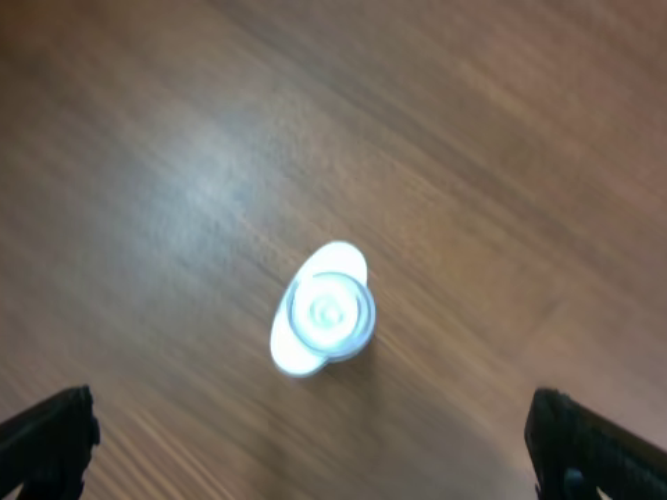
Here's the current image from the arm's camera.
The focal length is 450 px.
### Tell me how far into the scene the spot at (328, 371) sits, measured from the camera. Reply in plain English.
In this image, the depth of the spot at (328, 371) is roughly 11.4 in.

### Estimate how far from the lens the spot at (220, 132) is. Reply in plain English.
The distance from the camera to the spot at (220, 132) comes out to 11.8 in.

### Looking at this photo, what's the depth of the spot at (605, 374)? Reply in plain English.
The camera is separated from the spot at (605, 374) by 12.2 in.

### How far does the camera sit from the spot at (445, 449)? Reply in plain English.
The camera sees the spot at (445, 449) at a depth of 11.5 in.

### I need the actual distance from the spot at (103, 240) to the spot at (605, 374), not the on-screen one. Reply in plain English.
Taking depth into account, the spot at (103, 240) and the spot at (605, 374) are 13.6 in apart.

### need distance the spot at (463, 75) to the spot at (220, 132)
Reply in plain English.
The Euclidean distance from the spot at (463, 75) to the spot at (220, 132) measures 6.9 in.

